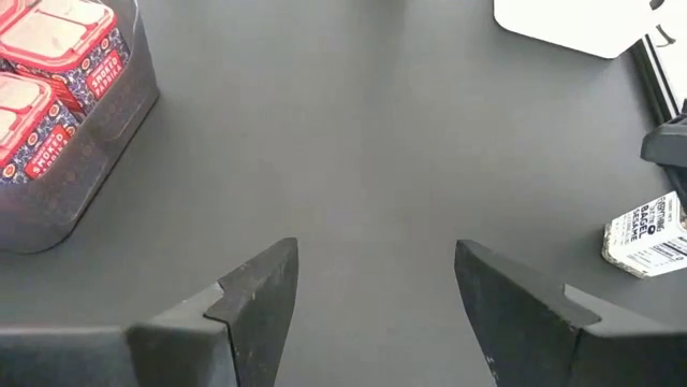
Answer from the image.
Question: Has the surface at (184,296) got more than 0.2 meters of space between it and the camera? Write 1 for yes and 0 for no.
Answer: 1

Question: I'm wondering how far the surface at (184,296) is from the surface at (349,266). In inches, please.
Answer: 4.8 inches

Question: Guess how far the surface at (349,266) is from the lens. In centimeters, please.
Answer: 27.4 centimeters

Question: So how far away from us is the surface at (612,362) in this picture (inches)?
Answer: 2.0 inches

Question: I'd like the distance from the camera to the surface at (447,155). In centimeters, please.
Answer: 34.2 centimeters

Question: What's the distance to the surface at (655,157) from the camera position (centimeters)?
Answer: 20.2 centimeters

